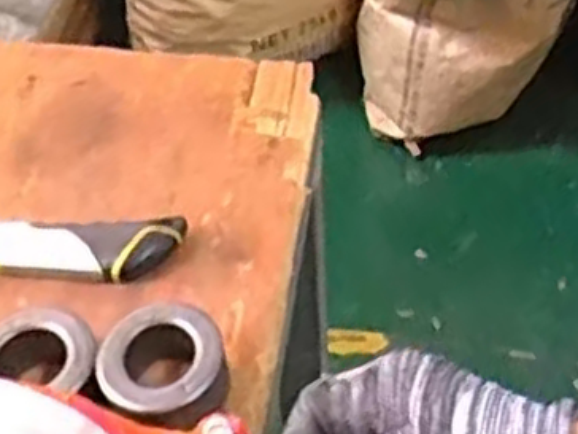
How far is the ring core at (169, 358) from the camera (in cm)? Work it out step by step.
Opposite edges: (93, 368), (228, 368)
Physical span: about 6.8 cm
Span in the image = 228 - 93 = 135 px
Focal length: about 1000 px
Distance from the camera = focal length * physical span / span in the image = 1000 * 6.8 / 135 = 50.4 cm
